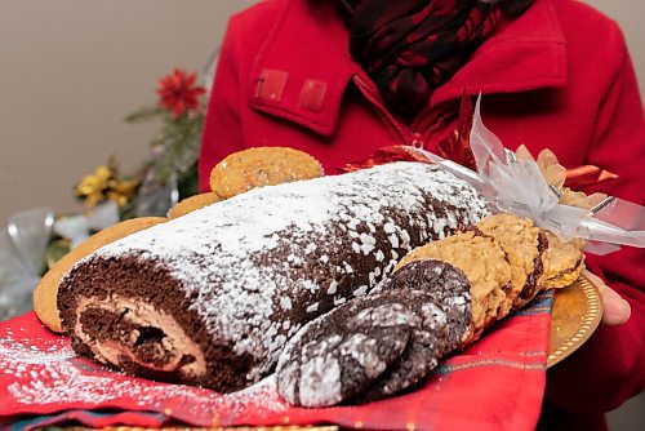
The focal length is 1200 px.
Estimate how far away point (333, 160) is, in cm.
110.6
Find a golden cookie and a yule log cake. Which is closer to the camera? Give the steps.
Golden cookie: pixel (74, 257), depth ≈ 85.5 cm
Yule log cake: pixel (252, 271), depth ≈ 73.8 cm
Comparison: 73.8 < 85.5
Closer: yule log cake
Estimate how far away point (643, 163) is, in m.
1.06
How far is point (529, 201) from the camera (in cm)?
85.7
